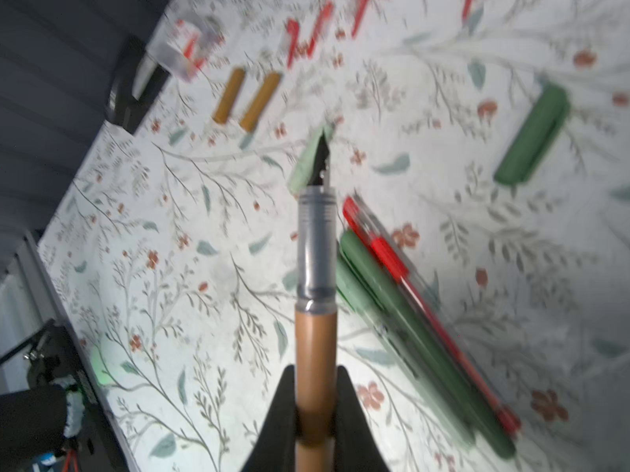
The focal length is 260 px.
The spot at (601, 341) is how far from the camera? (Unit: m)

0.126

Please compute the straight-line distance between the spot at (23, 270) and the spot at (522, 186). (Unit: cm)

62.4

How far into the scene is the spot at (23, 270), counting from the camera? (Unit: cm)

40.8

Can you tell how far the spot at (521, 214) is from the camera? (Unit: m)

0.150

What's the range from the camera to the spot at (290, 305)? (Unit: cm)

20.1

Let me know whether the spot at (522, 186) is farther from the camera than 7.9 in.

no

